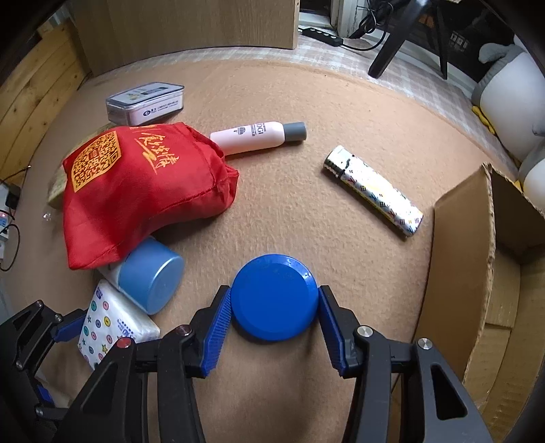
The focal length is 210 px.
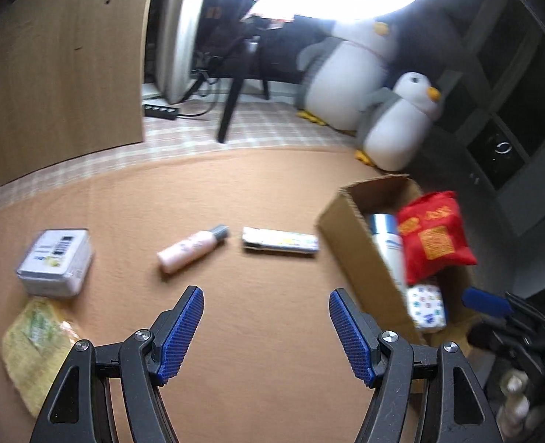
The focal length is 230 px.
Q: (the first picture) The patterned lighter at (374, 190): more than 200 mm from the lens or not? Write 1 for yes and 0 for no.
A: 0
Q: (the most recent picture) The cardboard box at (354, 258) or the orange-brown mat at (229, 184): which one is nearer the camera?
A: The cardboard box is closer to the camera.
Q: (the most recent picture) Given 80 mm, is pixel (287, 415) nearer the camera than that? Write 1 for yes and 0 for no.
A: 0
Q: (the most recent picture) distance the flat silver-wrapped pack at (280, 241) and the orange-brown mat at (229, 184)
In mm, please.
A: 95 mm or so.
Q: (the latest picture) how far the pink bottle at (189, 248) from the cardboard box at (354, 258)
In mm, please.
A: Best guess: 165 mm.
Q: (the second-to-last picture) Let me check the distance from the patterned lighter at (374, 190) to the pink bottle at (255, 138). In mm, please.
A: approx 92 mm
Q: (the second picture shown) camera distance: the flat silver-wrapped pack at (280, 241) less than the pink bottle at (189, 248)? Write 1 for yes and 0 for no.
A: 0
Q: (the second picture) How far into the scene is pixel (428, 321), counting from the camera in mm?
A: 201 mm.
